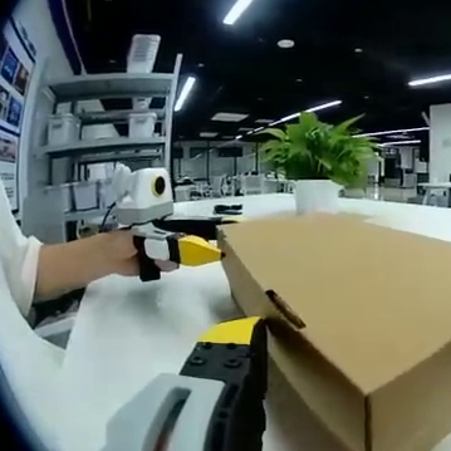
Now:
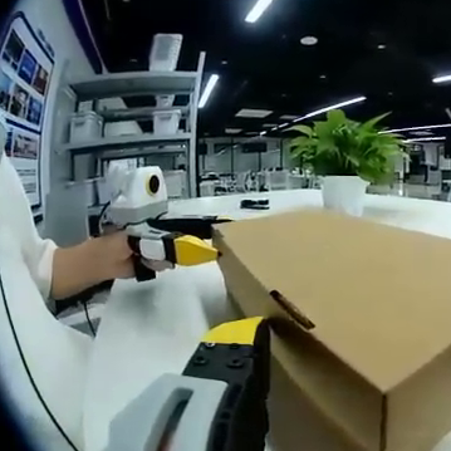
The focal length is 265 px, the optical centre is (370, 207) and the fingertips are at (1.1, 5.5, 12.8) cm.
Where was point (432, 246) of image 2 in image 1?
[427, 248]
